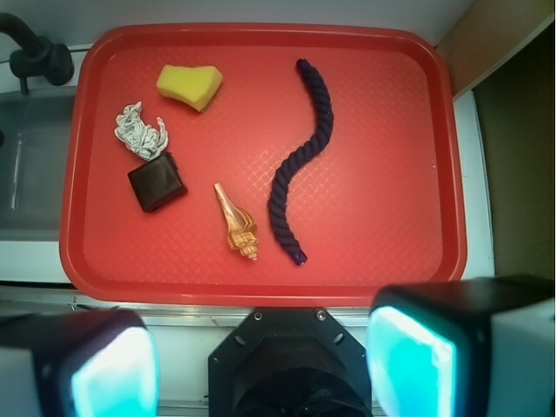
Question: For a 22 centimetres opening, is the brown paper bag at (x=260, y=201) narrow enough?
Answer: No brown paper bag in view.

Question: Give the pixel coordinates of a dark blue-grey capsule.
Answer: Not in frame.

